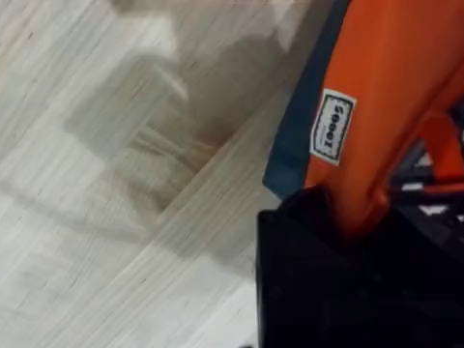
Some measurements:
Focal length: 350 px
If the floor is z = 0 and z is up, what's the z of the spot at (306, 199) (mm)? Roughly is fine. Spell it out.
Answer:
one hundred one millimetres
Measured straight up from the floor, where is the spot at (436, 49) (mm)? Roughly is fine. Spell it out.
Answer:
one hundred fifteen millimetres
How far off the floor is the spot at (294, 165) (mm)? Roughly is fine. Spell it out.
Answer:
sixty-five millimetres
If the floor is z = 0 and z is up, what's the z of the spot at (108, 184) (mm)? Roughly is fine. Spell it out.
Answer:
zero millimetres
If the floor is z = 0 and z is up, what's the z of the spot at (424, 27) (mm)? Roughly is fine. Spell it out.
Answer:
one hundred ten millimetres
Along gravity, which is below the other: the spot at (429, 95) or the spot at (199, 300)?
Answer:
the spot at (199, 300)
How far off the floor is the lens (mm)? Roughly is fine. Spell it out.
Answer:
two hundred nineteen millimetres
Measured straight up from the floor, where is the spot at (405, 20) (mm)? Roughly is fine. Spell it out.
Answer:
one hundred four millimetres
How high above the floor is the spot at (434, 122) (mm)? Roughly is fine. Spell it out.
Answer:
one hundred twenty-four millimetres
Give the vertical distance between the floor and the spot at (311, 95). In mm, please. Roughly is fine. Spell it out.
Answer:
fifty millimetres
